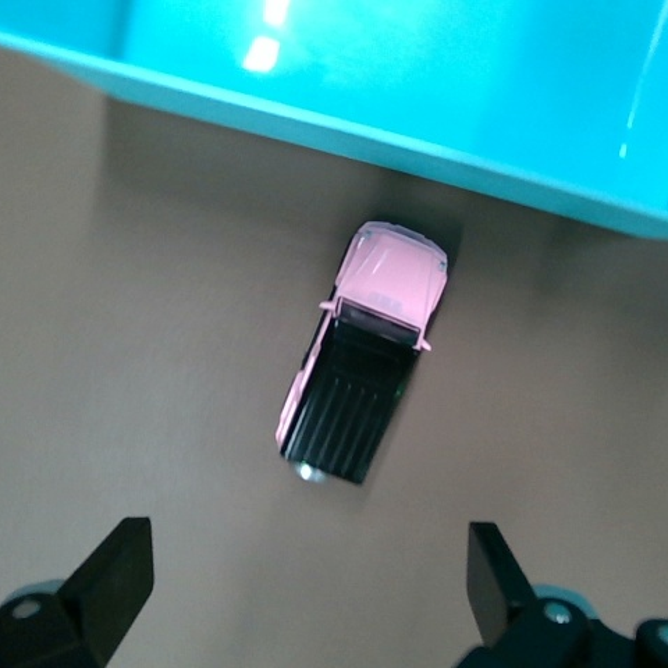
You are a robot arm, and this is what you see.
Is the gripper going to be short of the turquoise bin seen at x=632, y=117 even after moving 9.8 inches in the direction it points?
no
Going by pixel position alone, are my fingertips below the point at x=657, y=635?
no
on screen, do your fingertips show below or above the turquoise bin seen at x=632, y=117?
below
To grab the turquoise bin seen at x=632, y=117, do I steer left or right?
right
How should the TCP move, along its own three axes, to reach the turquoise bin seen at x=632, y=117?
6.4 inches right, 6.3 inches up, 5.4 inches forward
